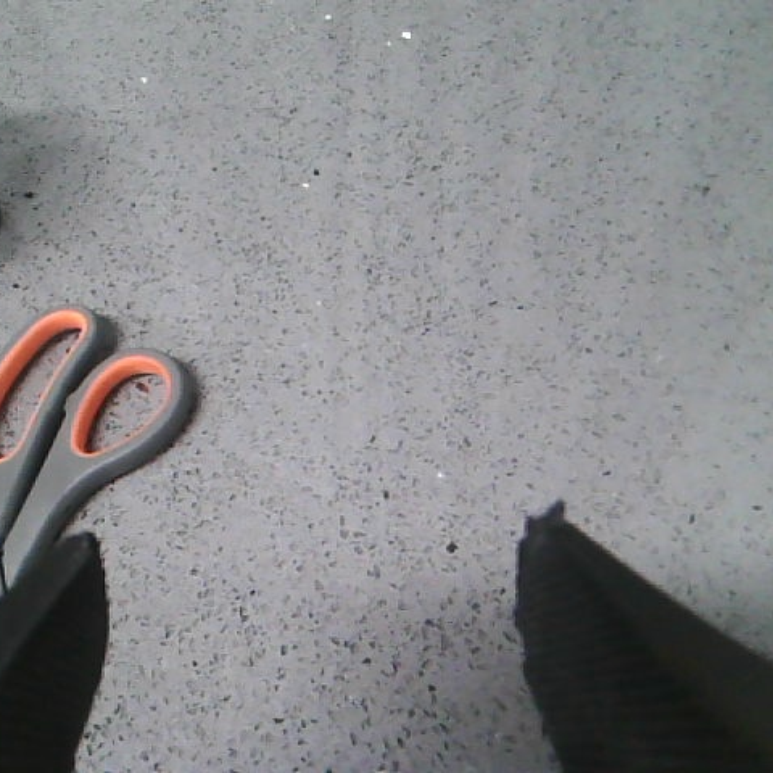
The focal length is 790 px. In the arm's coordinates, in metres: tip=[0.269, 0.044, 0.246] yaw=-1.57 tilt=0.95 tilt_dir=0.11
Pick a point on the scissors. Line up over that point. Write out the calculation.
Scissors: pixel (53, 442)
Where the gripper would land: (395, 730)
Error right in the picture ≈ -0.111 m
Error up in the picture ≈ 0.096 m
Picture right, in the arm's axes = (cos(yaw), sin(yaw)) = (cos(-1.57), sin(-1.57)) = (0.001, -1.000)
Picture up, in the arm's axes = (-sin(yaw), cos(yaw)) = (1.000, 0.001)
Move = error right · picture right + error up · picture up = -0.111 · (0.001, -1.000) + 0.096 · (1.000, 0.001) = (0.096, 0.111) m
New position = tip + move = (0.269, 0.044) + (0.096, 0.111) = (0.365, 0.155) m
Length of the move = √(0.096² + 0.111²) = 0.147 m
Lined up before moving (within 0.02 m)? 0.147 ≥ 0.02, so no
